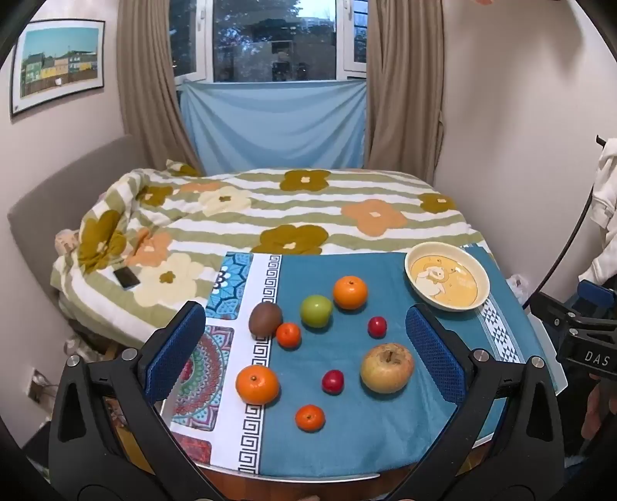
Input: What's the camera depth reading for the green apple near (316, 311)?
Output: The green apple near (316, 311) lies at roughly 34.6 cm from the camera.
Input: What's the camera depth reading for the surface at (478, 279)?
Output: The surface at (478, 279) lies at roughly 41.1 cm from the camera.
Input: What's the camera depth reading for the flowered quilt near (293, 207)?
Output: The flowered quilt near (293, 207) lies at roughly 105.2 cm from the camera.
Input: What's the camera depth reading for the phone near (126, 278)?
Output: The phone near (126, 278) lies at roughly 66.9 cm from the camera.
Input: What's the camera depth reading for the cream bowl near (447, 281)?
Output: The cream bowl near (447, 281) lies at roughly 43.2 cm from the camera.
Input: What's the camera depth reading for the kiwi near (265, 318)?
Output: The kiwi near (265, 318) lies at roughly 34.4 cm from the camera.
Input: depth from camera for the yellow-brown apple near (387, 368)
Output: As far as I can tell, the yellow-brown apple near (387, 368) is 24.7 cm from the camera.
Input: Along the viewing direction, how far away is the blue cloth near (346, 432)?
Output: From where the picture was taken, the blue cloth near (346, 432) is about 22.3 cm away.
